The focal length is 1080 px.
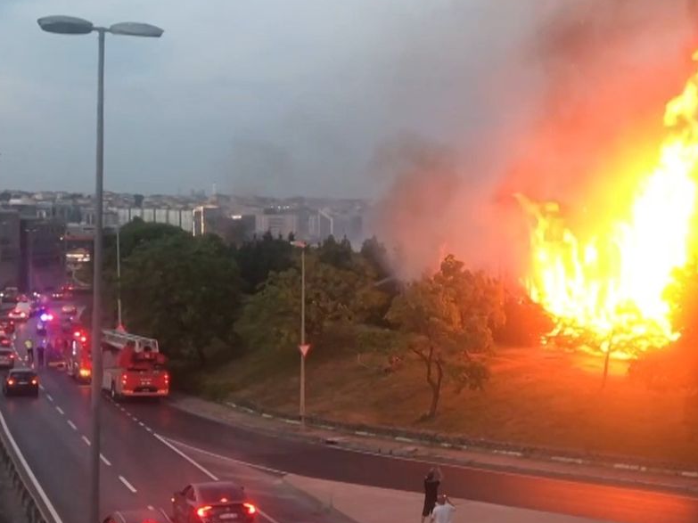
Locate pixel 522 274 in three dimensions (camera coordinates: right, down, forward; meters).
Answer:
(9.01, 0.70, 56.64)

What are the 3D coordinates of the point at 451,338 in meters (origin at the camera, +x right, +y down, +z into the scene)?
(3.49, 2.62, 37.09)

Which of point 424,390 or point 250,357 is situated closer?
point 424,390

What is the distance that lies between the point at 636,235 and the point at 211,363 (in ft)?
77.2

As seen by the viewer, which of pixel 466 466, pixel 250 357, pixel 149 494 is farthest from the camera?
pixel 250 357

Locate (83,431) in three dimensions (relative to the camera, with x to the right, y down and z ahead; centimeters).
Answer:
(-898, 576, 3607)

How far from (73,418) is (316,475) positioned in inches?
560

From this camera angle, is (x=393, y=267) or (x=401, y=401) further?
(x=393, y=267)

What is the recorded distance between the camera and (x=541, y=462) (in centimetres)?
3016

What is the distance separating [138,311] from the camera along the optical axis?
5617cm

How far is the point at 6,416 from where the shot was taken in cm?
3920

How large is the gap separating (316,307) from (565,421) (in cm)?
1860

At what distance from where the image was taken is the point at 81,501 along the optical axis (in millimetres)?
24670

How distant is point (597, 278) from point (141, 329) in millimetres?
23353

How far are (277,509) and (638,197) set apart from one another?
27.1 m

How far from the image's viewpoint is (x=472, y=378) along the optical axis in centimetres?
3621

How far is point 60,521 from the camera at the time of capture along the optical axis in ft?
72.7

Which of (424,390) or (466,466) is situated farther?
(424,390)

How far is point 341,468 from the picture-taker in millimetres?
30069

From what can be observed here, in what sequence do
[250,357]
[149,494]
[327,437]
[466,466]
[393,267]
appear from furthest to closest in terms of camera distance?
[393,267], [250,357], [327,437], [466,466], [149,494]

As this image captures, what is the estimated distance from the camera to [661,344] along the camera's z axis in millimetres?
34261

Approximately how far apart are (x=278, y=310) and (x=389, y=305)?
918 cm

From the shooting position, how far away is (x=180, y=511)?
2175 centimetres
